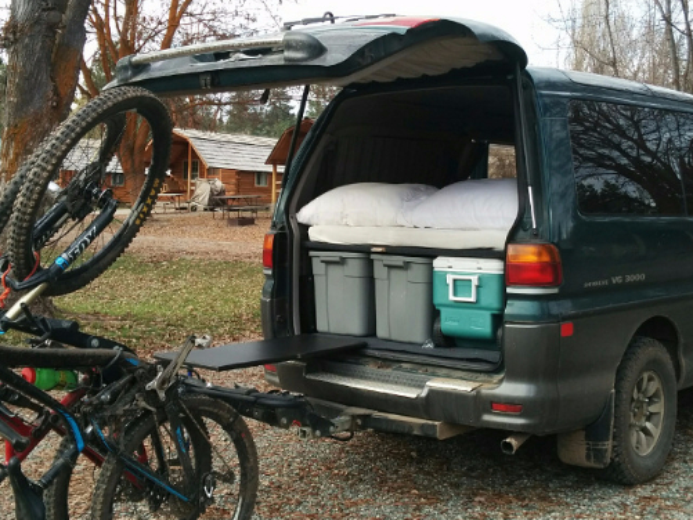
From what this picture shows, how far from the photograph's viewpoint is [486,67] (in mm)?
4888

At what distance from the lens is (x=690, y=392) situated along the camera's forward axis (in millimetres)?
7135

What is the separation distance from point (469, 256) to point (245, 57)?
1.55 m

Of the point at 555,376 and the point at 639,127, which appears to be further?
the point at 639,127

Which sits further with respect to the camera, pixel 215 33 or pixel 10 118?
pixel 215 33

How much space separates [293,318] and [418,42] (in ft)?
6.77

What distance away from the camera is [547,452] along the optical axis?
5.58 meters

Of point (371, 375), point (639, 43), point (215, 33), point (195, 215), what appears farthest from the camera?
point (195, 215)

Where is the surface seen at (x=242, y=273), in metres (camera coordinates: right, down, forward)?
(-1.85, 0.23, 16.08)

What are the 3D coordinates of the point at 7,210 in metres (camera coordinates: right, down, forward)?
(-1.36, -0.20, 3.64)

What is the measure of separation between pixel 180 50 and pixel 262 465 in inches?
96.2

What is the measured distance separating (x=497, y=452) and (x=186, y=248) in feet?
53.9

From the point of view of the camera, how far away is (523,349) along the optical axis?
4.24m

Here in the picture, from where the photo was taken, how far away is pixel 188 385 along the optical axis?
391cm

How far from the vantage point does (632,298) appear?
4751 millimetres

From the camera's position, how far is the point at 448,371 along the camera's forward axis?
15.2 feet

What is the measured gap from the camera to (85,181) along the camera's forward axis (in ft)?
13.7

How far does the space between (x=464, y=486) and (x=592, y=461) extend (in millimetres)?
723

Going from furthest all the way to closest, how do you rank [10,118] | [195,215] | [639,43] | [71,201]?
[195,215] > [639,43] > [10,118] > [71,201]

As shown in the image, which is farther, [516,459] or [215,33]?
[215,33]

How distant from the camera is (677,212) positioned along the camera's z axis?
5.22m

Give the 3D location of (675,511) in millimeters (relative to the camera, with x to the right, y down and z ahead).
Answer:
(1682, 1283, 4558)

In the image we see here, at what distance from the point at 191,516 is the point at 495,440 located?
8.09 feet
